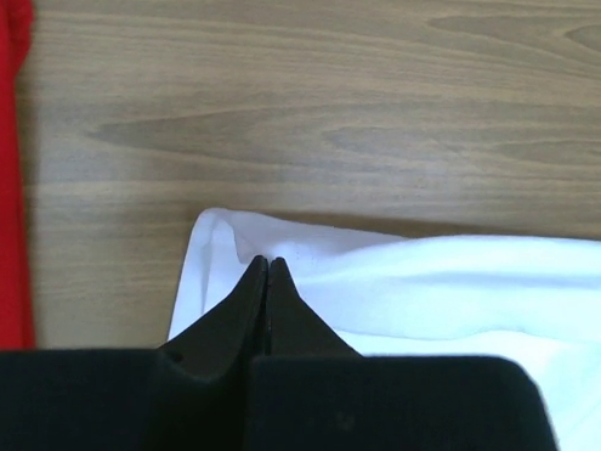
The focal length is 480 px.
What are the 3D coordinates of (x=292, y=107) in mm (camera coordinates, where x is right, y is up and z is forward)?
(-5, 63, 254)

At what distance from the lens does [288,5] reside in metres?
0.246

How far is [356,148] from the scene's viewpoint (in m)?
0.268

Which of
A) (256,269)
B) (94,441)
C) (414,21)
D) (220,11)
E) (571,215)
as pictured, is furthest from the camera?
(571,215)

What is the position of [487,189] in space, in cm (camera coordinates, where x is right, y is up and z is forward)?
(11.6, 2.3, 29.6)

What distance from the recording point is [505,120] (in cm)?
29.4

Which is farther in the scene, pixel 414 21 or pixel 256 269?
pixel 414 21

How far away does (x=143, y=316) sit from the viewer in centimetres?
24.7

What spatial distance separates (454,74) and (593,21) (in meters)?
0.108

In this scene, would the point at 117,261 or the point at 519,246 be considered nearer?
the point at 117,261

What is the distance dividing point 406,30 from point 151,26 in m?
0.140

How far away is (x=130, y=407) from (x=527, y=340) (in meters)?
0.328

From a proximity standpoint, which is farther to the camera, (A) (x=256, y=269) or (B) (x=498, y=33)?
(B) (x=498, y=33)

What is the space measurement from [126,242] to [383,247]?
0.139 metres

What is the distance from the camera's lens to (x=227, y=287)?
0.834 feet

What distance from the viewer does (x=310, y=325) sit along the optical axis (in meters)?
0.091

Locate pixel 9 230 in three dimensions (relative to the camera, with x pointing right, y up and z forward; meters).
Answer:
(-0.128, -0.002, 0.205)

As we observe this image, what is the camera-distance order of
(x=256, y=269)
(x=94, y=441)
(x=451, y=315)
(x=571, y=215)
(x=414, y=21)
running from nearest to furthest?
(x=94, y=441) < (x=256, y=269) < (x=414, y=21) < (x=451, y=315) < (x=571, y=215)

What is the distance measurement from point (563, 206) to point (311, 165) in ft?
0.582

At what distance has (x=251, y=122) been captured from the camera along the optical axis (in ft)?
0.816

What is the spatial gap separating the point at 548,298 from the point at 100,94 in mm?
288

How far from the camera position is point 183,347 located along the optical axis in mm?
79

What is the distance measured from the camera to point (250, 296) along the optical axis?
0.106m
